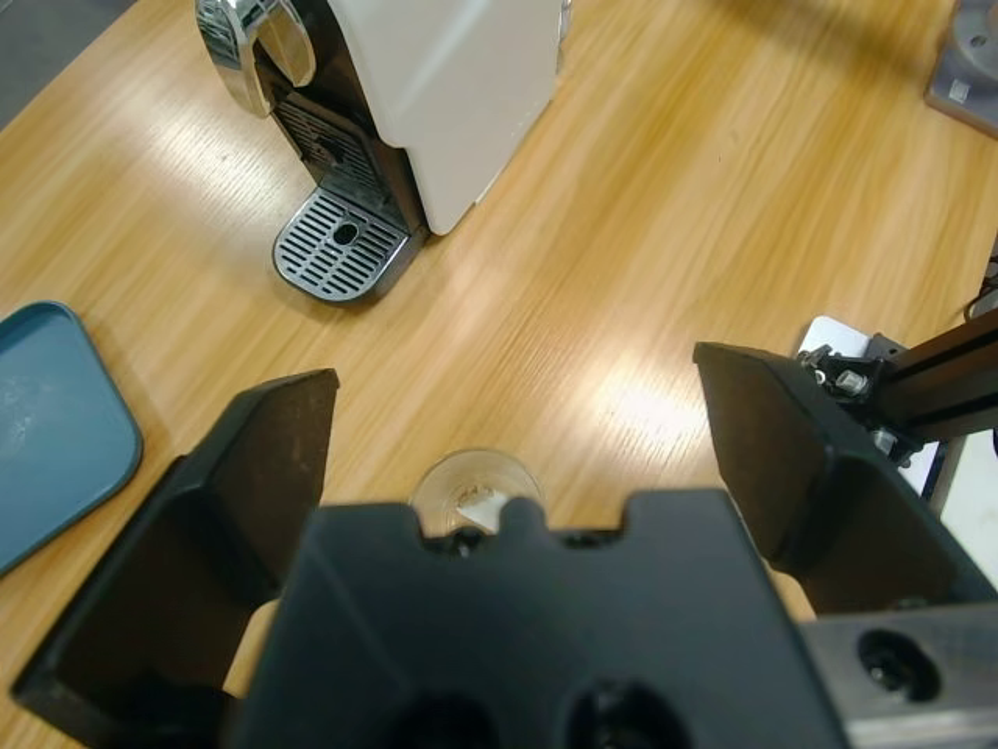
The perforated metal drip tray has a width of 88 millimetres.
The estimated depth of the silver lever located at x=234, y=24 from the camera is 186 millimetres.
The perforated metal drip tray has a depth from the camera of 337 millimetres.
